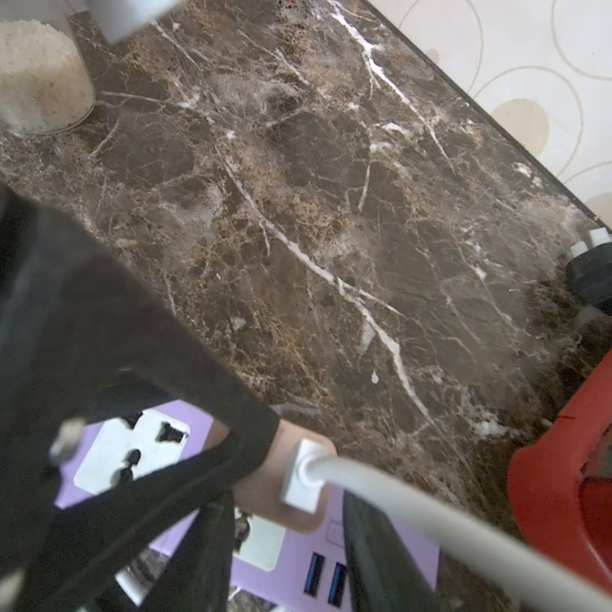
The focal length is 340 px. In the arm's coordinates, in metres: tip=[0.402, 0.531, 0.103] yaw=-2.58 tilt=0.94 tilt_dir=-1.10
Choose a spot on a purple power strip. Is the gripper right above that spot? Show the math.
Purple power strip: at (278, 585)
Where the gripper would land: (290, 498)
Error right in the picture ≈ 0.003 m
Error up in the picture ≈ -0.028 m
Picture right, in the arm's axes = (cos(yaw), sin(yaw)) = (cos(-2.58), sin(-2.58)) = (-0.846, -0.533)
Picture up, in the arm's axes = (-sin(yaw), cos(yaw)) = (0.533, -0.846)
Move = error right × picture right + error up × picture up = 0.003 × (-0.846, -0.533) + (-0.028) × (0.533, -0.846) = (-0.017, 0.022) m
Goal = tip + move = (0.402, 0.531) + (-0.017, 0.022) = (0.385, 0.553) m
Distance to move = √((-0.017)² + 0.022²) = 0.028 m
Lined up (within 0.02 m)? 0.028 ≥ 0.02, so no
